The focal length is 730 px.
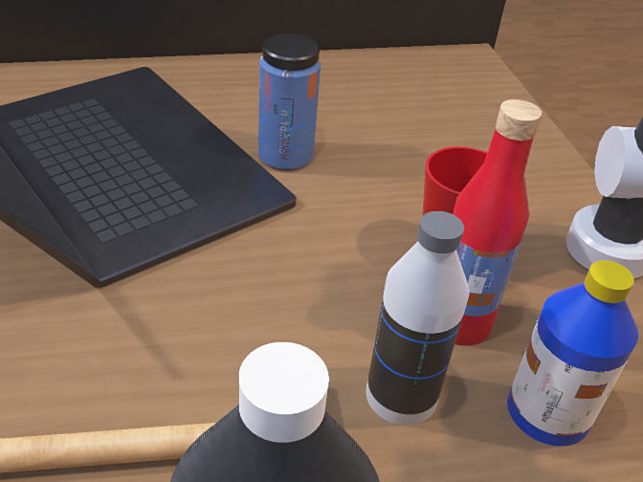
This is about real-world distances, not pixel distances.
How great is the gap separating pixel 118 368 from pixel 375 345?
22.4 cm

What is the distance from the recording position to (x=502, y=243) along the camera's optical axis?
0.594 m

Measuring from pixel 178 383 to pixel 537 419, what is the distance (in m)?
0.296

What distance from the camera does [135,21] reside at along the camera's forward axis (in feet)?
3.310

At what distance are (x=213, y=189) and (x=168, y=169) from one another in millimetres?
64

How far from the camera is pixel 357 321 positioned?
688 mm

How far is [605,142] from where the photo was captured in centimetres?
72.6

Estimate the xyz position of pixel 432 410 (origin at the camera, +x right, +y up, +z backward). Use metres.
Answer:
(0.091, -0.140, -0.608)

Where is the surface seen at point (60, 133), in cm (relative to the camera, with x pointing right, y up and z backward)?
(-31.3, 12.9, -86.5)

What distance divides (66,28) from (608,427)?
2.726 ft

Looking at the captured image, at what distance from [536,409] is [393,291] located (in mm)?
164

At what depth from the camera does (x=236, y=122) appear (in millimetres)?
933

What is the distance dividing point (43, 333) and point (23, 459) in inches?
5.68

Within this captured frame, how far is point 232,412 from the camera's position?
10.69 inches

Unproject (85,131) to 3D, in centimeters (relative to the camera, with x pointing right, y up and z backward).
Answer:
(-28.5, 13.2, -87.1)

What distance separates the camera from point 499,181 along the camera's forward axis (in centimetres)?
57.1

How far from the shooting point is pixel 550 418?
582 mm

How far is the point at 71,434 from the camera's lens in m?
0.546
